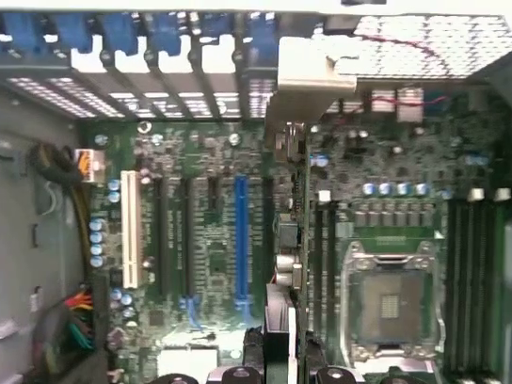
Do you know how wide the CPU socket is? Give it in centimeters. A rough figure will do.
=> Around 8 centimetres across.
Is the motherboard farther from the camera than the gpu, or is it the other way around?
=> The motherboard is deeper.
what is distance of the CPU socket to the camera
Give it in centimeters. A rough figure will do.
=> Around 29 centimetres.
